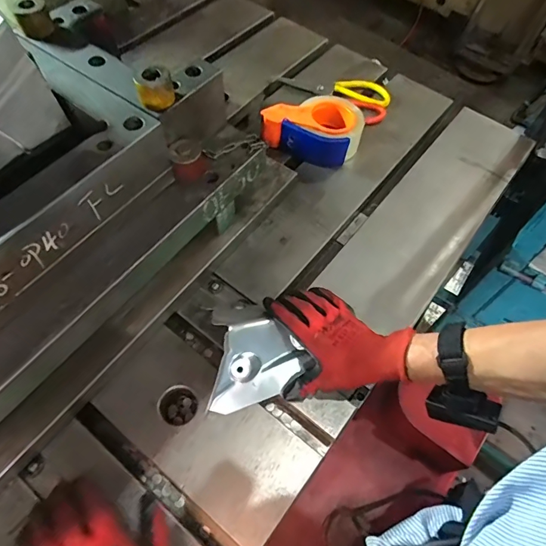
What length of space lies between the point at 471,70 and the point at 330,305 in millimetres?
2324

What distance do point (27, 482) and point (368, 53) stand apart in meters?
2.197

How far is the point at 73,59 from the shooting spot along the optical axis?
19.48 inches

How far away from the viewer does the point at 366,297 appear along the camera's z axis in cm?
60.0

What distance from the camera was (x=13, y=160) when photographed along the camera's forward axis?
435 mm

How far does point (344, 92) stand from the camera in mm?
774

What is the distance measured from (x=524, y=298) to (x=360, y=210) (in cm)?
35.0

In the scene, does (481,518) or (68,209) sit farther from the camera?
(68,209)

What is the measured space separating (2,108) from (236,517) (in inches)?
19.00

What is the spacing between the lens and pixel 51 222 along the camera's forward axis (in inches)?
15.61

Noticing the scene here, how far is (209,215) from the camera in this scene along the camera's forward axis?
1.726ft

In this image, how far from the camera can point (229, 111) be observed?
68.4 cm

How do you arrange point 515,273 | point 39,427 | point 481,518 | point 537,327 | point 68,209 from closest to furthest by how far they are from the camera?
1. point 481,518
2. point 537,327
3. point 68,209
4. point 39,427
5. point 515,273

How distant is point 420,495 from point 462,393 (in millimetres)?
202

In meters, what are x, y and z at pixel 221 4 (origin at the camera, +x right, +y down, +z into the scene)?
(-0.115, -0.595, 0.914)

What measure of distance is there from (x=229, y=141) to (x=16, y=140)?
241 millimetres

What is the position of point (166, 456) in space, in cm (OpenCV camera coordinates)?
(-12.2, 21.2, 46.8)

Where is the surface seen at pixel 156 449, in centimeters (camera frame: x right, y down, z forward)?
(-13.5, 20.4, 47.1)

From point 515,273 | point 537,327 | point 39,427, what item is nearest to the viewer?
point 537,327

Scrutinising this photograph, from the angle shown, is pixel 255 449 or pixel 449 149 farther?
pixel 449 149

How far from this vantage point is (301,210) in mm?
664

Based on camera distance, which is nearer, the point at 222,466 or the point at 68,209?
the point at 68,209

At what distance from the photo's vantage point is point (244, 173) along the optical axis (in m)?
0.549
